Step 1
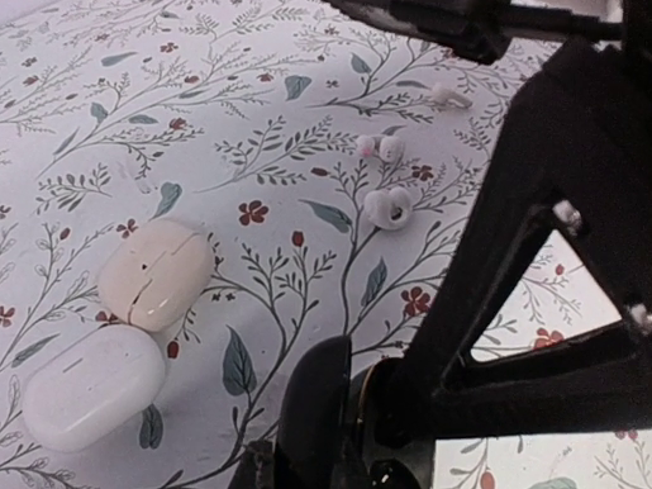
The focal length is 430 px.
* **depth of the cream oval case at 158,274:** 0.173 m.
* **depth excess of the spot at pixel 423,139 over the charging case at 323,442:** 0.187 m.
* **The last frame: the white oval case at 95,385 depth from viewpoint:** 0.142 m.
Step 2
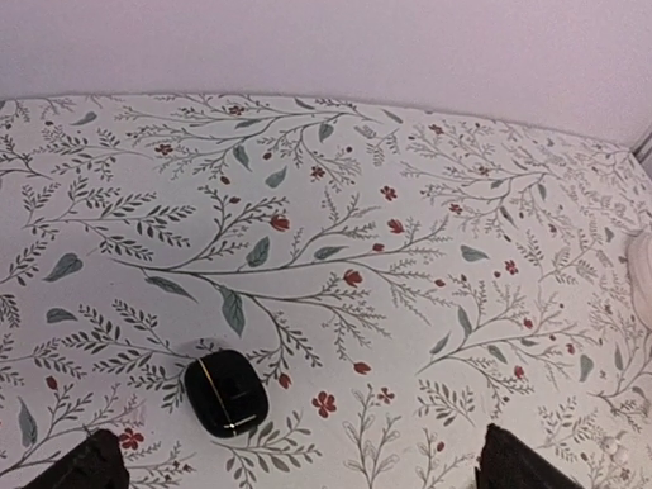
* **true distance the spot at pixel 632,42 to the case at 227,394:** 0.684 m.
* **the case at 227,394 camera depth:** 0.240 m.
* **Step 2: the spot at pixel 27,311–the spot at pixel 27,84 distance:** 0.254 m.
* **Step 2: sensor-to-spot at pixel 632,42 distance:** 0.480 m.
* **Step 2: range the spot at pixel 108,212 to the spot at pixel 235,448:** 0.204 m.
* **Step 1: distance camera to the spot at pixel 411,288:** 0.208 m.
